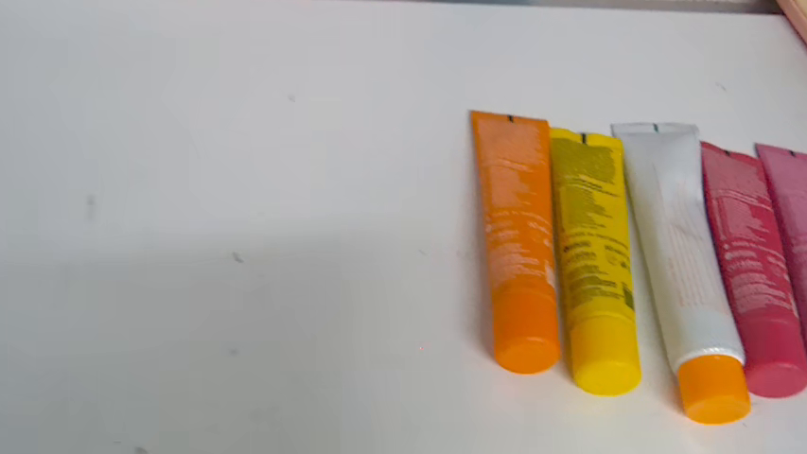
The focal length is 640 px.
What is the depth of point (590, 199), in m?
0.34
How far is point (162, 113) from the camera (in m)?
0.34
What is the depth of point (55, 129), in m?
0.32
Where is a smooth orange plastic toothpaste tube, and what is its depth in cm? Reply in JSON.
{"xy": [510, 138], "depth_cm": 35.9}
